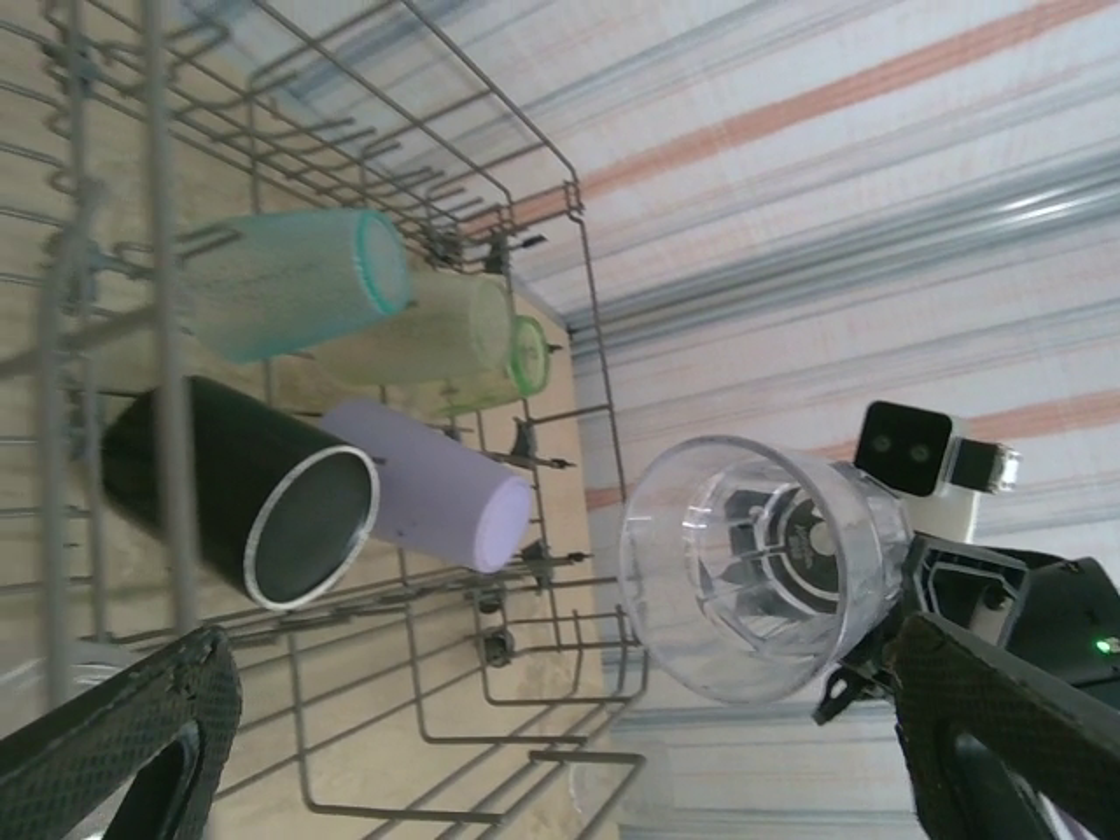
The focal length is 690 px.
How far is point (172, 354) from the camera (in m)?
0.127
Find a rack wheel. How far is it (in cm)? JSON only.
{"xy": [499, 639], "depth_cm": 60.3}
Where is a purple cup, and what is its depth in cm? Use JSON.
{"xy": [457, 508], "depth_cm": 38.1}
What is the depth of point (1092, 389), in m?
0.761
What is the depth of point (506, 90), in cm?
59.9
